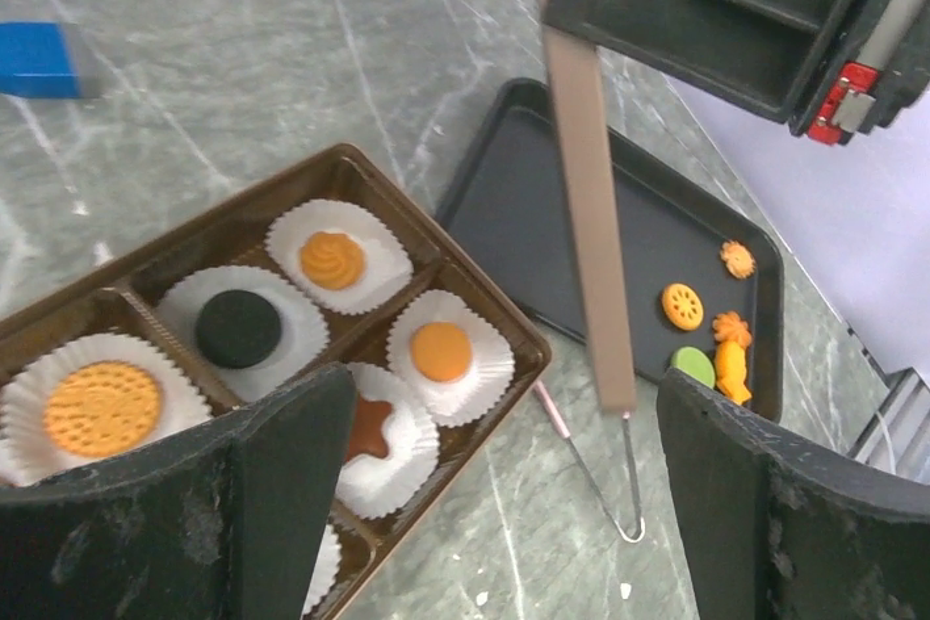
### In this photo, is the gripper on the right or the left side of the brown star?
right

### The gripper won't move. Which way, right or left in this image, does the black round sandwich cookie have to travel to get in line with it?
right

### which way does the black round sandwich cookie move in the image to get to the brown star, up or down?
down

